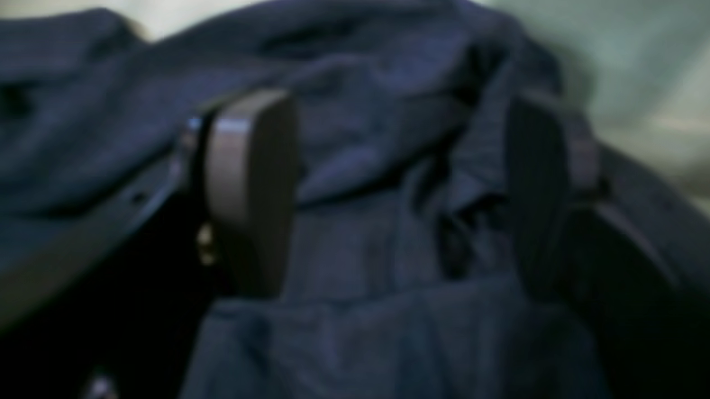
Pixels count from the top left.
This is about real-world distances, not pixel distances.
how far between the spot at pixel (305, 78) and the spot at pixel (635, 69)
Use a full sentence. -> The spot at pixel (305, 78) and the spot at pixel (635, 69) sit about 0.136 m from each other.
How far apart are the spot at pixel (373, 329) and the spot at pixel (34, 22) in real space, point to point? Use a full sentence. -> As the crow flies, the spot at pixel (373, 329) to the spot at pixel (34, 22) is 0.212 m.
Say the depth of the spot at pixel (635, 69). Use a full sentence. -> The estimated depth of the spot at pixel (635, 69) from the camera is 0.194 m.
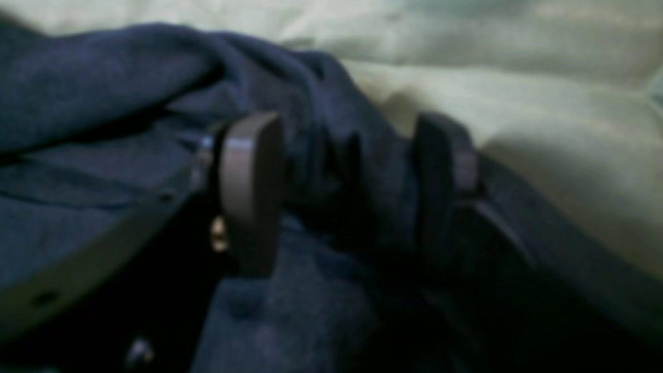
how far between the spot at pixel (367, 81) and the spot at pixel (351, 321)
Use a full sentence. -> The spot at pixel (367, 81) and the spot at pixel (351, 321) sit about 0.091 m from each other.
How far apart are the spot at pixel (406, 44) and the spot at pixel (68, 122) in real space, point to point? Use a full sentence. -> As the crow flies, the spot at pixel (406, 44) to the spot at pixel (68, 122) is 0.131 m.
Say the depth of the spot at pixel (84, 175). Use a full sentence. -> The estimated depth of the spot at pixel (84, 175) from the camera is 0.148 m.
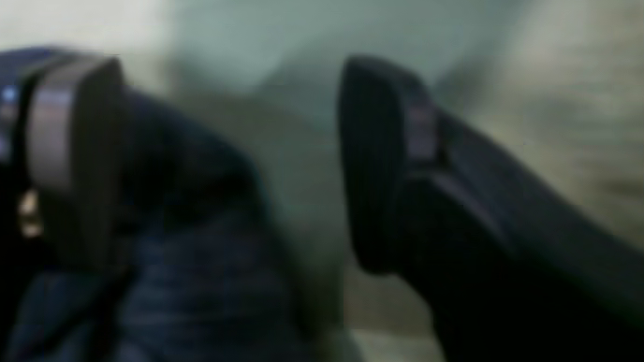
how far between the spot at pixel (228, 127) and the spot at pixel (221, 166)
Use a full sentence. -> The spot at pixel (228, 127) and the spot at pixel (221, 166) sit about 0.034 m from each other.
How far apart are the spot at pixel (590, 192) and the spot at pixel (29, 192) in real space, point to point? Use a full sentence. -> As the crow flies, the spot at pixel (590, 192) to the spot at pixel (29, 192) is 0.139 m.
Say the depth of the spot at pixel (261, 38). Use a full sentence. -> The estimated depth of the spot at pixel (261, 38) from the camera is 0.156 m.
